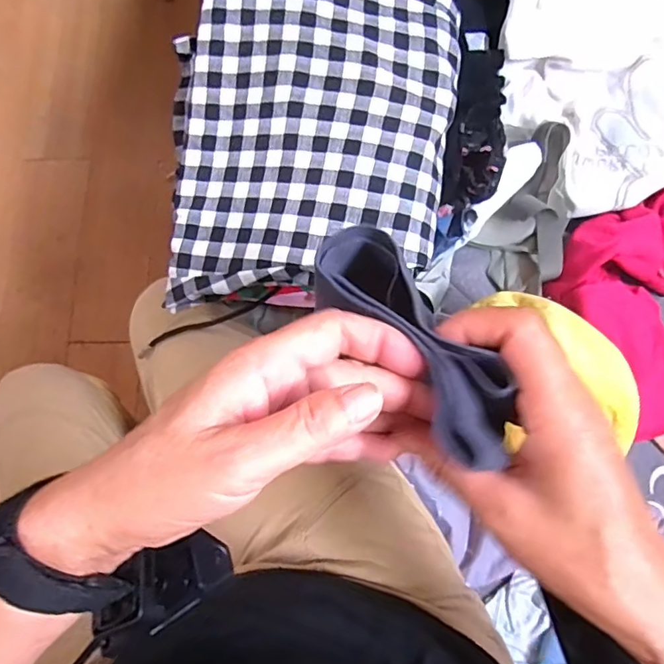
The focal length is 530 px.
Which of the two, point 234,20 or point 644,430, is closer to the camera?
point 234,20

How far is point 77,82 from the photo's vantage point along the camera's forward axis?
1.222 metres

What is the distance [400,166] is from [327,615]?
12.71 inches

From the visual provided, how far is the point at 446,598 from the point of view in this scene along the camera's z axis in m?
0.409

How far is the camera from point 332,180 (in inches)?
15.74

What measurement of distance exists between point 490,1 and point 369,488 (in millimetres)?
521

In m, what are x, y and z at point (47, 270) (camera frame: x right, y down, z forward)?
(-0.600, -0.129, 1.144)

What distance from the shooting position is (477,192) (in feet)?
1.626

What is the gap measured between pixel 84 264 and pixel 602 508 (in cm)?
114.9

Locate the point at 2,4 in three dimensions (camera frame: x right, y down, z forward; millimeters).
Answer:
(-763, -762, 1259)

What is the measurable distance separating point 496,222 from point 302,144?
0.265m

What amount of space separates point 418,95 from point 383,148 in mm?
57

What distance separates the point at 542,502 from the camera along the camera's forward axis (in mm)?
219

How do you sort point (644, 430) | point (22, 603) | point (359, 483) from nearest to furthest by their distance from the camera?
point (22, 603)
point (359, 483)
point (644, 430)

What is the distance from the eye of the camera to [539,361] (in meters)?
0.221

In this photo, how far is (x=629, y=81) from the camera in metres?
0.562

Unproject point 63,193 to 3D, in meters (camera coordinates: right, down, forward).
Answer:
(-0.595, -0.308, 1.200)

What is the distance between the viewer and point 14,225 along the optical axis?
1.194 metres

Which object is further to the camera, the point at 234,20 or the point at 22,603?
the point at 234,20

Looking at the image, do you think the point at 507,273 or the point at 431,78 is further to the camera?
the point at 507,273

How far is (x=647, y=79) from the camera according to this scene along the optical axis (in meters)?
0.557

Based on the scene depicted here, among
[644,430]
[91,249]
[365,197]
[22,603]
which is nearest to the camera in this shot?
[22,603]

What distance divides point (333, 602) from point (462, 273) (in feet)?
1.197
